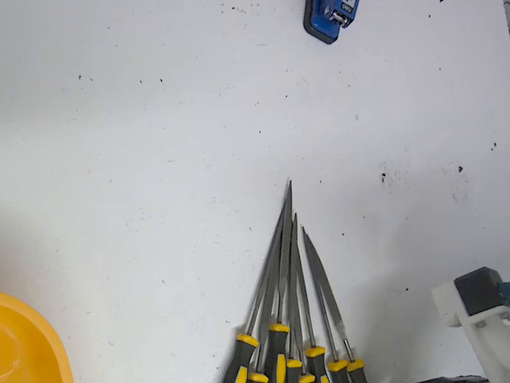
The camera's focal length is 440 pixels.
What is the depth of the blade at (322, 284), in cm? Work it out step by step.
Actual size ≈ 10.0 cm
Edge pixels: (303, 233), (343, 339)
Apparent size = √((343 − 303)² + (339 − 233)²) = 113 px
Depth = focal length × actual size ÷ apparent size = 440 × 10.0 ÷ 113 = 38.9 cm
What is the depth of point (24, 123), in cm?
28.8
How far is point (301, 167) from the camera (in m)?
0.392
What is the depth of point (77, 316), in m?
0.297
